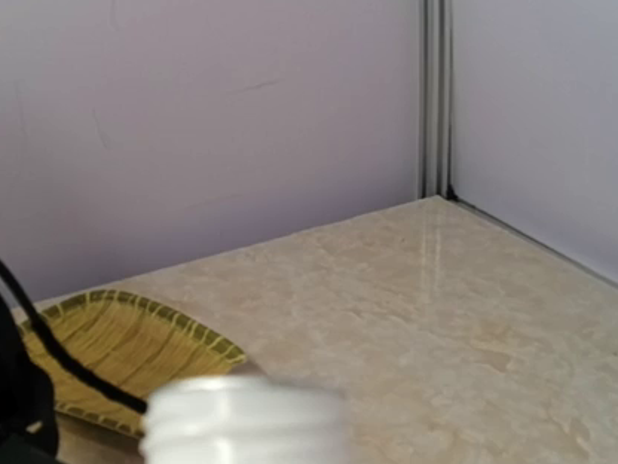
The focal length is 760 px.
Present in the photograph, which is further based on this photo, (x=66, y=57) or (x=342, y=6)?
(x=342, y=6)

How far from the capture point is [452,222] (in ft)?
3.07

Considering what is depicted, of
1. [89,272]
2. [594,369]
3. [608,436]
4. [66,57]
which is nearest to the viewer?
[608,436]

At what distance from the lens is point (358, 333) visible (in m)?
0.71

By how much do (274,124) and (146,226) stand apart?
0.653 feet

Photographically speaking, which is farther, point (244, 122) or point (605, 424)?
point (244, 122)

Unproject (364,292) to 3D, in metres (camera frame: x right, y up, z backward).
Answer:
(0.058, -0.062, -0.784)

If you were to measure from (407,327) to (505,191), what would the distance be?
0.32 metres

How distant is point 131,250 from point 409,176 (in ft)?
1.34

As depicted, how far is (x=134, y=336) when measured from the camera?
2.269 ft

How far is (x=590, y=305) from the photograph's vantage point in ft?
2.43

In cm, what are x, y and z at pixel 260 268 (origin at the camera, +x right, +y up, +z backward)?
(-5.4, -4.1, -84.3)

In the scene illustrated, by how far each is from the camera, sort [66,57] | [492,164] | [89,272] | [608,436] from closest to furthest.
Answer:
1. [608,436]
2. [66,57]
3. [89,272]
4. [492,164]

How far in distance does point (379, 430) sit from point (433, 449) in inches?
1.82

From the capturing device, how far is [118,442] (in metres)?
0.57

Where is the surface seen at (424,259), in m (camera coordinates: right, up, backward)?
(0.129, -0.031, -0.846)

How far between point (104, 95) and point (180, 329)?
28.7 cm

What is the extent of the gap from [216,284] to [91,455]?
0.28 metres

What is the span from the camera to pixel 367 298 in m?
0.77

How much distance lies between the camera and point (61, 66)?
0.76 metres

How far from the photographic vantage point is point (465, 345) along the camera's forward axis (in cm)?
68.8

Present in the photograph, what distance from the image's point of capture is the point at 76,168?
0.81 meters
